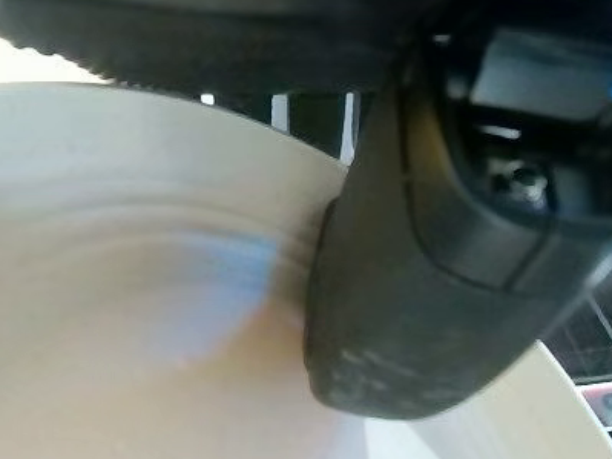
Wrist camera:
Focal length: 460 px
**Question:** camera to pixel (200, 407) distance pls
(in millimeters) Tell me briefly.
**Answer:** Estimated at 105 mm.

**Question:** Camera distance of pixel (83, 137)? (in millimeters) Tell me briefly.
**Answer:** I'd estimate 87 mm.

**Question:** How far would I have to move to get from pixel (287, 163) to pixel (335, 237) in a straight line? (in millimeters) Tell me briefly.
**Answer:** Just about 21 mm.

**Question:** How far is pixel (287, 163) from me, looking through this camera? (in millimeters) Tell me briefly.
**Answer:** The depth is 89 mm.

